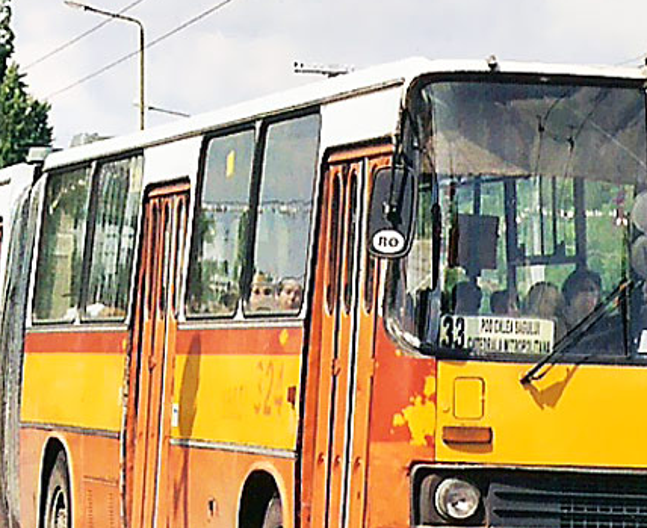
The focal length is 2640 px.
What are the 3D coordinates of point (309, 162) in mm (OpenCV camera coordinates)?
(-76, -540, 14094)

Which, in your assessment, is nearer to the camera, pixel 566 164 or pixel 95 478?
pixel 566 164

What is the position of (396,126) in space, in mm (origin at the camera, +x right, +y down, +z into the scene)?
(351, -658, 12643)

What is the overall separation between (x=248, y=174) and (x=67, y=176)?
4724 mm

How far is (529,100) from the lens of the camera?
12638 millimetres

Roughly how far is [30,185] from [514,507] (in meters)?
9.20

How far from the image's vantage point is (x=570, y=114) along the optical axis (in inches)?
500

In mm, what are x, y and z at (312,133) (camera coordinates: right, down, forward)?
(-60, -693, 14101)

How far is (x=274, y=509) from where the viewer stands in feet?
46.4

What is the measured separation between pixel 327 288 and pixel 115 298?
4.51 m

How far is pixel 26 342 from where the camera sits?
2025 centimetres

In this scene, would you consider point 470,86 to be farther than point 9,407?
No

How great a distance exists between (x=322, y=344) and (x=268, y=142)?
192 cm

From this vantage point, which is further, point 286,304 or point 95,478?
point 95,478

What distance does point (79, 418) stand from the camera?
1841 centimetres

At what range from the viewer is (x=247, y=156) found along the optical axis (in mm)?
15356

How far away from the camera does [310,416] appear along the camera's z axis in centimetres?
1346

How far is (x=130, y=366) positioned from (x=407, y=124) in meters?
5.02

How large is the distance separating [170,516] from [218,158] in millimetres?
2185

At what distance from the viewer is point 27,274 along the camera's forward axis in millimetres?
20457

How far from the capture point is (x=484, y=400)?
12.2 m
